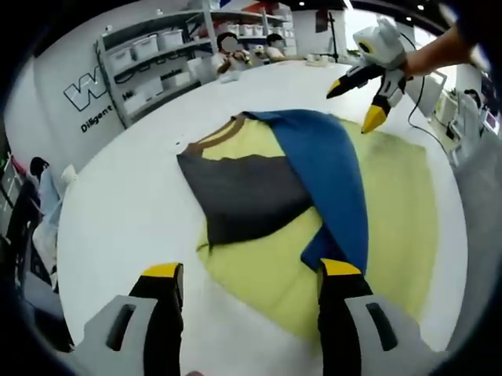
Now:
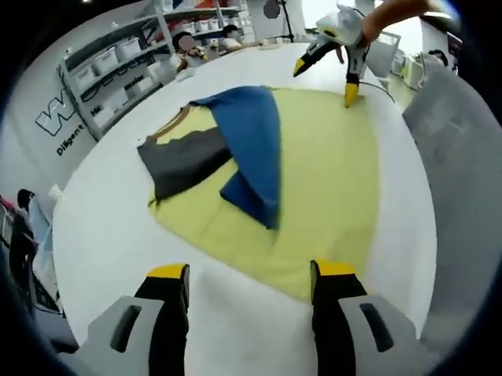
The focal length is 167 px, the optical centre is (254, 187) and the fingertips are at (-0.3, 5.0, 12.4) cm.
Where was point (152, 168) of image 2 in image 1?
[201, 196]
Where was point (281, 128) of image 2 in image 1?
[361, 174]
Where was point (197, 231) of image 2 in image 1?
[270, 301]
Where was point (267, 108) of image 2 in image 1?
[346, 147]
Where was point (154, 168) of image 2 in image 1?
[205, 197]
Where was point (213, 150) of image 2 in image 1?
[286, 191]
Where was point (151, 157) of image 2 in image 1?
[198, 176]
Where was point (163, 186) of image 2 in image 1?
[220, 227]
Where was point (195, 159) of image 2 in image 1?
[262, 197]
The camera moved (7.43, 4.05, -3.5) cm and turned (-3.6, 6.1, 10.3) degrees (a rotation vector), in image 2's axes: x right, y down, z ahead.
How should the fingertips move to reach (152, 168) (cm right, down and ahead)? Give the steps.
In image 1: (201, 196)
Lens distortion: too large to triangulate
Depth ≈ 22.4 cm
Right of the camera ≈ -15.8 cm
Down from the camera ≈ -2.9 cm
From the fingertips = (right, down, depth) − fingertips = (-15.8, -2.9, 22.4) − (-0.3, 5.0, 12.4) = (-15.5, -7.9, 10.0) cm
Between the fingers? no
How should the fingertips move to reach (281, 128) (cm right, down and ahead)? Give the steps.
In image 1: (361, 174)
Lens distortion: too large to triangulate
Depth ≈ 23.8 cm
Right of the camera ≈ 4.2 cm
Down from the camera ≈ -9.0 cm
From the fingertips = (right, down, depth) − fingertips = (4.2, -9.0, 23.8) − (-0.3, 5.0, 12.4) = (4.5, -14.0, 11.4) cm
Between the fingers? no
